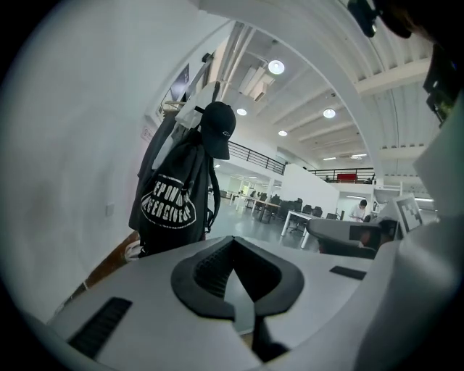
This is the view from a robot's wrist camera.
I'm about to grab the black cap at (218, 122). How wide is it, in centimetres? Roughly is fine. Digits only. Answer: 13
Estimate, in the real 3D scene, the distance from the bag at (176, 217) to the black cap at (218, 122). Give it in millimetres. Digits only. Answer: 365
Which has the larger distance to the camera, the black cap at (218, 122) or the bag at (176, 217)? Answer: black cap
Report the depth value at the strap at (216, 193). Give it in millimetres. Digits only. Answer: 517
